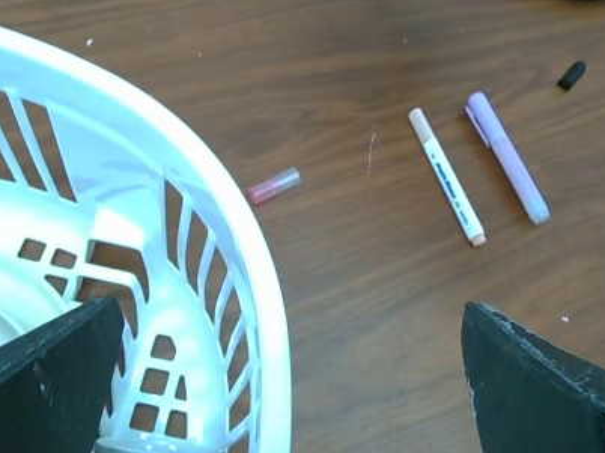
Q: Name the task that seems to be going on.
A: Possibly putting pens into a basket
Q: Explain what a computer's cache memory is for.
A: Cache memory keeps frequently used data close to the processor so it can be reached faster.
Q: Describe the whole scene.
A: A white slotted plastic basket fills the left side of a brown wood-grain surface. To its right are a small pink translucent piece, a white pen with blue markings, a lilac pen and a small black piece. Two dark gripper fingers reach in from the lower left and lower right.
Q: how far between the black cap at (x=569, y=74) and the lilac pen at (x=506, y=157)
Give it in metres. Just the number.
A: 0.128
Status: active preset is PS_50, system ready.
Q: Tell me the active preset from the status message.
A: The active preset is PS_50.
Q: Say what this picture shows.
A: A white plastic basket sits on a wooden surface beside a white pen, a lilac pen and a few small items, with dark gripper fingers at the lower edges.
